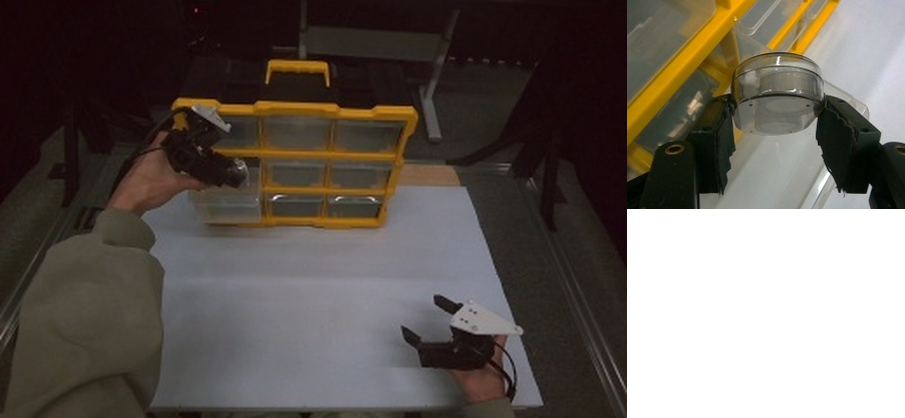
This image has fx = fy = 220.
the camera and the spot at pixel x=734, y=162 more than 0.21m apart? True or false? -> True.
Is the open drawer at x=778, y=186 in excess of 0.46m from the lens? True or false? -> False.
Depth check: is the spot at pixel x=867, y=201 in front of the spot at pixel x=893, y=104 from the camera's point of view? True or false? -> True.
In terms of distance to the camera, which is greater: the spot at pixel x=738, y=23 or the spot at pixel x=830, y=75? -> Looks like the spot at pixel x=830, y=75.
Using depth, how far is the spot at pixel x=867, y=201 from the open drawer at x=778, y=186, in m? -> Roughly 0.118m in a straight line.
